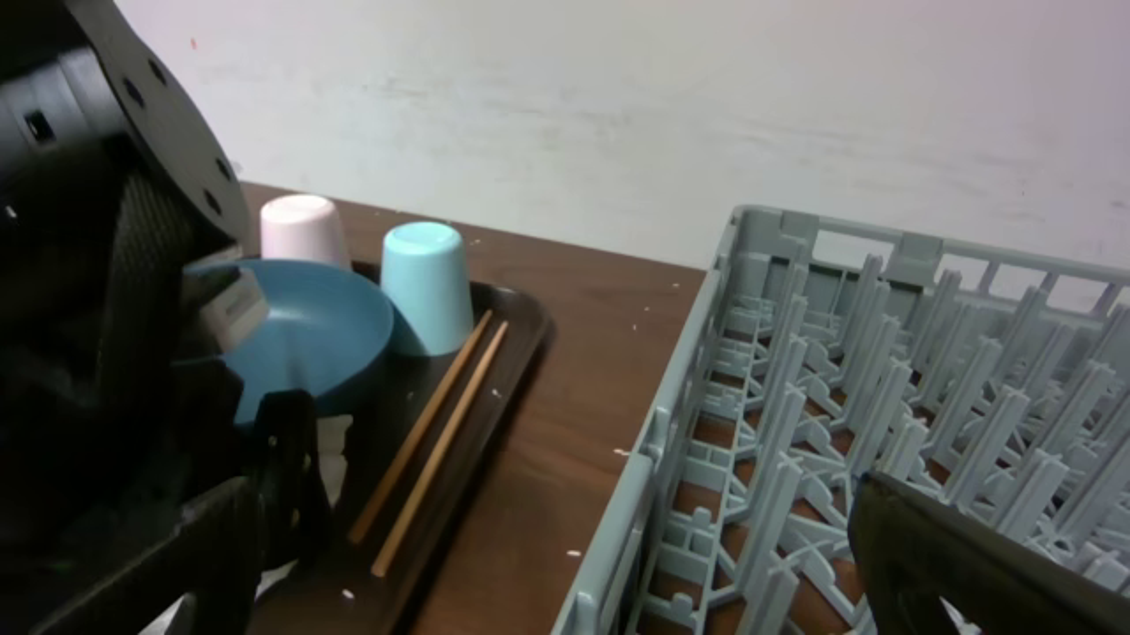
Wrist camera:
[INFO] the light blue cup near <426, 283> end-to-end length: 10.0 cm
[INFO] estimated depth of the white cup near <301, 219>: 44.0 cm
[INFO] the black tray depth (from camera): 25.7 cm
[INFO] the light blue cup near <426, 283> grip opening: 6.0 cm
